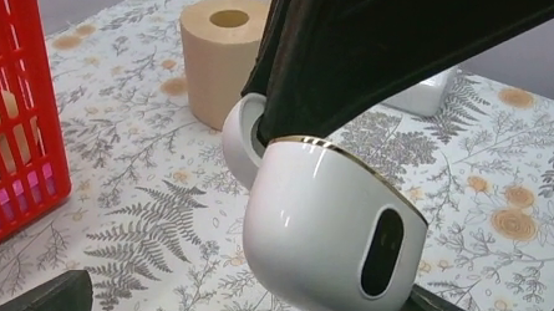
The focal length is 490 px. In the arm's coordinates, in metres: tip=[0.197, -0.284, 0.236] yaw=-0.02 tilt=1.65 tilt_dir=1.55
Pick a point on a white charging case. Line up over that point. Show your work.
White charging case: pixel (323, 233)
Where the gripper would land: (233, 283)
Gap right in the picture ~ 0.018 m
Gap up in the picture ~ -0.027 m (measured in the arm's xy plane; from this camera angle, the point appears above the landing spot)
Picture right, in the arm's axes = (cos(yaw), sin(yaw)) = (cos(-0.02), sin(-0.02)) = (1.000, -0.020)
Picture up, in the arm's axes = (-sin(yaw), cos(yaw)) = (0.020, 1.000)
Move = gap right * picture right + gap up * picture up = 0.018 * (1.000, -0.020) + (-0.027) * (0.020, 1.000) = (0.017, -0.027) m
Goal = tip + move = (0.197, -0.284) + (0.017, -0.027) = (0.214, -0.311) m
Distance to move = sqrt(0.017**2 + (-0.027)**2) = 0.032 m
Lined up already (within 0.02 m)? 0.032 >= 0.02, so no
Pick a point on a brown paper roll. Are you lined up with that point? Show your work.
Brown paper roll: pixel (223, 40)
Where the gripper would land: (233, 283)
Gap right in the picture ~ -0.014 m
Gap up in the picture ~ 0.363 m
Picture right, in the arm's axes = (cos(yaw), sin(yaw)) = (cos(-0.02), sin(-0.02)) = (1.000, -0.020)
Picture up, in the arm's axes = (-sin(yaw), cos(yaw)) = (0.020, 1.000)
Move = gap right * picture right + gap up * picture up = -0.014 * (1.000, -0.020) + 0.363 * (0.020, 1.000) = (-0.007, 0.363) m
Goal = tip + move = (0.197, -0.284) + (-0.007, 0.363) = (0.190, 0.079) m
Distance to move = sqrt((-0.007)**2 + 0.363**2) = 0.363 m
Lined up (within 0.02 m)? 0.363 >= 0.02, so no
